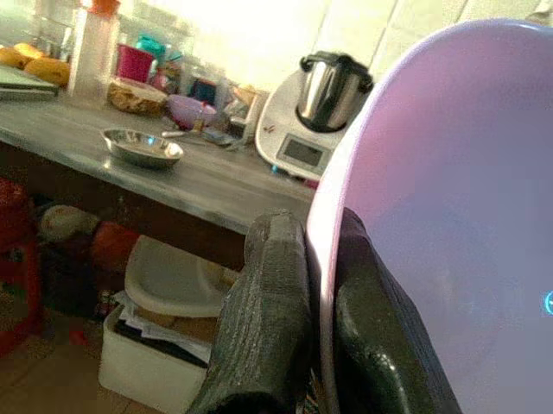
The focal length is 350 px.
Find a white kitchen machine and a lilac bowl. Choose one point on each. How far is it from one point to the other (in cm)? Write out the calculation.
White kitchen machine: pixel (308, 114), depth ≈ 91.3 cm
Lilac bowl: pixel (185, 109), depth ≈ 96.0 cm
Difference across the image ≈ 33.5 cm
Depth difference = 96.0 - 91.3 = 4.7 cm
Distance = √(difference across the image² + depth difference²) = √(33.5² + 4.7²) = 33.8 cm
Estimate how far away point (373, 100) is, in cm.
7.5
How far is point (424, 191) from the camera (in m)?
0.126
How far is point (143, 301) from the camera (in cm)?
90.5
